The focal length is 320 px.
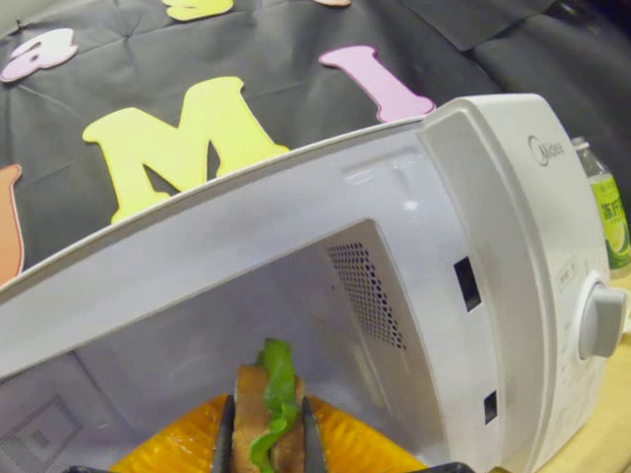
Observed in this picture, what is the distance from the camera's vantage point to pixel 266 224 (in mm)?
96

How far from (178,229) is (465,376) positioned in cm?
13.9

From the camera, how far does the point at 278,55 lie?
2.045ft

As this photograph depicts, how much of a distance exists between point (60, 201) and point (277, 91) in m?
0.497

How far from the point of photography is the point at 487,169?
10.0 cm

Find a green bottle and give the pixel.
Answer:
(611, 211)

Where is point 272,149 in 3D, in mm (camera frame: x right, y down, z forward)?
(-75, -188, 563)

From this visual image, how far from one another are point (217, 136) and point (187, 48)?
1.081 ft

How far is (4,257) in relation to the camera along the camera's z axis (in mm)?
335

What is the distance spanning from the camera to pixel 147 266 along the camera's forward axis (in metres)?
0.084

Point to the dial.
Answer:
(604, 321)

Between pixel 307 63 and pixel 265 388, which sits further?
pixel 307 63

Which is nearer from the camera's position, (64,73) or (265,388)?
(265,388)

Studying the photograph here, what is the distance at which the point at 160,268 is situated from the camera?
85mm

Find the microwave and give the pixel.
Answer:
(505, 241)

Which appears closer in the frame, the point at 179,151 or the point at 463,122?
the point at 463,122

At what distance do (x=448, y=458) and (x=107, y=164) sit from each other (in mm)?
652

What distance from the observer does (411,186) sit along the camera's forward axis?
0.112 metres

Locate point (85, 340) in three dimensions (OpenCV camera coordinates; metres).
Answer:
(-0.075, 0.037, 0.076)

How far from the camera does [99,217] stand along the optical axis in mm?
441

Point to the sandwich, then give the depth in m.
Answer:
(267,446), 0.089 m
